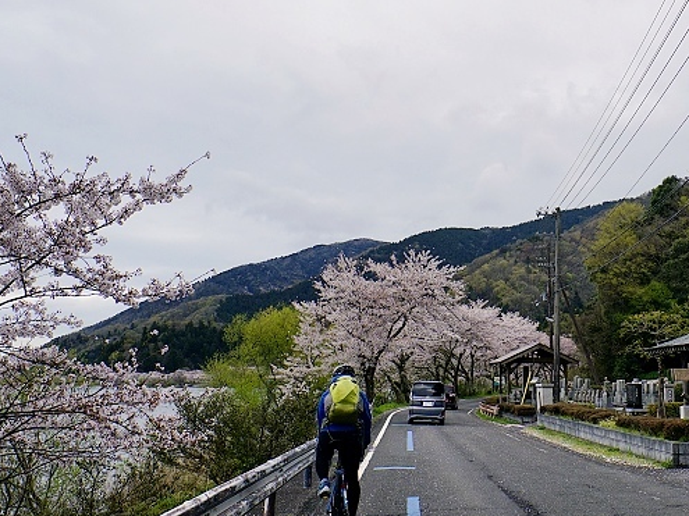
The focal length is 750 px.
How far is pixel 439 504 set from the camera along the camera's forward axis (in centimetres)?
966

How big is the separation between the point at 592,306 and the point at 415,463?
174 ft

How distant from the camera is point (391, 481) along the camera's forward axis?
1213 cm

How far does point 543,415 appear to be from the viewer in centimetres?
2972

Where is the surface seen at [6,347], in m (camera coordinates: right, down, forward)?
(-2.97, 0.79, 6.56)

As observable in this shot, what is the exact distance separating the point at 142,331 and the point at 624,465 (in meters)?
10.1

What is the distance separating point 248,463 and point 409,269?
32359 millimetres

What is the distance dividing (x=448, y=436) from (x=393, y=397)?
36555 mm

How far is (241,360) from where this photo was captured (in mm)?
57636

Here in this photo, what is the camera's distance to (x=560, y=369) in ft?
124

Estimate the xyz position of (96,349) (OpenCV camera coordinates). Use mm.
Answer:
(-2907, 1081, 8766)

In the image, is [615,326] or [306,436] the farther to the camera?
[615,326]

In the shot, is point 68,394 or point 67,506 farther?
point 67,506

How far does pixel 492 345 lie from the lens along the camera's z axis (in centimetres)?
6655

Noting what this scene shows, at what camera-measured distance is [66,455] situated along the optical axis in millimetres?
7272

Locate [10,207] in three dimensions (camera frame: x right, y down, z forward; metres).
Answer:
(-2.80, -0.42, 6.27)

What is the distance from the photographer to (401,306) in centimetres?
4541

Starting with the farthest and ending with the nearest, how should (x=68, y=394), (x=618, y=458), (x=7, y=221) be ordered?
(x=618, y=458) → (x=68, y=394) → (x=7, y=221)

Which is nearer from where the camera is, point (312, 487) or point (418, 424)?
point (312, 487)

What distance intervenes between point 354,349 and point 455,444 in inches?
959

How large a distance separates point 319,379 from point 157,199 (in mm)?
19867

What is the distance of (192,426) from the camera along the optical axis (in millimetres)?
13560

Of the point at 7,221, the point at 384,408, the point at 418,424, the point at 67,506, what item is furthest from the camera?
the point at 384,408
